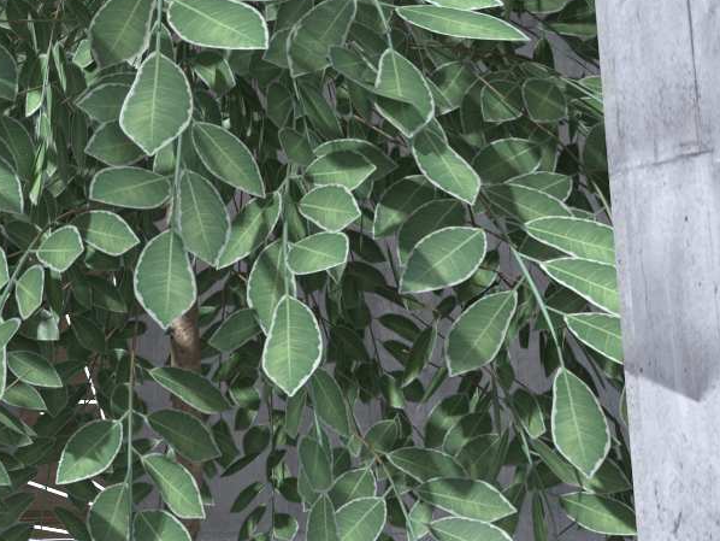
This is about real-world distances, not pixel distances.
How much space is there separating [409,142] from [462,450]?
28 cm

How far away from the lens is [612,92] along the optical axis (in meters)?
0.63

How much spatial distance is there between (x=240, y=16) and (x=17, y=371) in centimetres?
55

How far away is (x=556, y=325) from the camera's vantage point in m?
0.76

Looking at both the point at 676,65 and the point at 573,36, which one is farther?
the point at 573,36

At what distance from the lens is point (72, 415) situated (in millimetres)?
1204

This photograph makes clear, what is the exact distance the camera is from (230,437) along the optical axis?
1327mm

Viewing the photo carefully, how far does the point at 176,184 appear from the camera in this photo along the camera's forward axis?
629 mm

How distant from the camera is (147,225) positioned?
1243 millimetres

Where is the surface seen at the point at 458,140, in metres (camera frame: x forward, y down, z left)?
(0.88, -0.10, -0.08)

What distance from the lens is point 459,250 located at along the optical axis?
0.67m

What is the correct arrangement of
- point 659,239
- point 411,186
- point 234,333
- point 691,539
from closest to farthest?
point 691,539, point 659,239, point 234,333, point 411,186

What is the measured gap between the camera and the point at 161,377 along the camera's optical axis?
0.70 meters

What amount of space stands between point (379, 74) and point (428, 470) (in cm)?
27

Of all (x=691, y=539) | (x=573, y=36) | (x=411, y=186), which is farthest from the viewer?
(x=573, y=36)

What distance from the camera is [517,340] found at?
4047 millimetres

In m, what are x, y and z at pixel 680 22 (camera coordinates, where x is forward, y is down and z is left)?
(0.63, -0.14, -0.18)

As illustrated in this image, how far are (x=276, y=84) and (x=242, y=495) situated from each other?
70cm

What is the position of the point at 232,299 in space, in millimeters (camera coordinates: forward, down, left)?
(1264, 35, 153)

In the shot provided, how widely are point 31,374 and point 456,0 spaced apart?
1.83 ft

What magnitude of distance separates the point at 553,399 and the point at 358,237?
768 millimetres

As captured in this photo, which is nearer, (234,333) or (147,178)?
(147,178)

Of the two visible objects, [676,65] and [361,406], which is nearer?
[676,65]
